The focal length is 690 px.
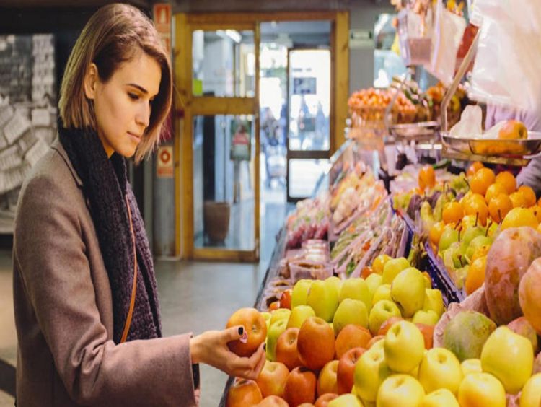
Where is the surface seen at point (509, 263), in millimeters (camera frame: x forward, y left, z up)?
(1558, -540, -134)

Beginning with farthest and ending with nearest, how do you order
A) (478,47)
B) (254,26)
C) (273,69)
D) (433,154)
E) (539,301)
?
(273,69) → (254,26) → (433,154) → (478,47) → (539,301)

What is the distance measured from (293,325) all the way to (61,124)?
0.84 meters

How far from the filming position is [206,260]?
8430mm

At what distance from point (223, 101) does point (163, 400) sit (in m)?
6.97

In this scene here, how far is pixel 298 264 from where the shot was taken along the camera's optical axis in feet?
11.6

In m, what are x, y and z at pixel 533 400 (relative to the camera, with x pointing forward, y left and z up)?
(1.23, -0.47, -0.35)

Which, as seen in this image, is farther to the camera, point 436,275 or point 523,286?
point 436,275

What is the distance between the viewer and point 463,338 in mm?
1502

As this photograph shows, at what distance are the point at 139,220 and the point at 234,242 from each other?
6.94m

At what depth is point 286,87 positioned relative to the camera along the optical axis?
47.3ft

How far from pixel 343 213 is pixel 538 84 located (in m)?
2.42

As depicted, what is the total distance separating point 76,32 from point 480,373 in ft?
27.1

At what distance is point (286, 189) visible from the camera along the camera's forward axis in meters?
13.8

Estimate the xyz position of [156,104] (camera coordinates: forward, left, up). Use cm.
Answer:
(185, 31, 26)

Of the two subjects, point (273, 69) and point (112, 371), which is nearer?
point (112, 371)

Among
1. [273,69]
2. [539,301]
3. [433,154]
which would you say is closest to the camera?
[539,301]

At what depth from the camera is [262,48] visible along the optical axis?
635 inches

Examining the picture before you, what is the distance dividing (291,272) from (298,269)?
6 centimetres

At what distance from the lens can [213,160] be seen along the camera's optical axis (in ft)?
29.9

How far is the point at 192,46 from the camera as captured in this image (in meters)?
8.30

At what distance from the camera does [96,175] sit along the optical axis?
1580 millimetres

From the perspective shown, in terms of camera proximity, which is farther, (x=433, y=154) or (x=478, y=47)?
(x=433, y=154)
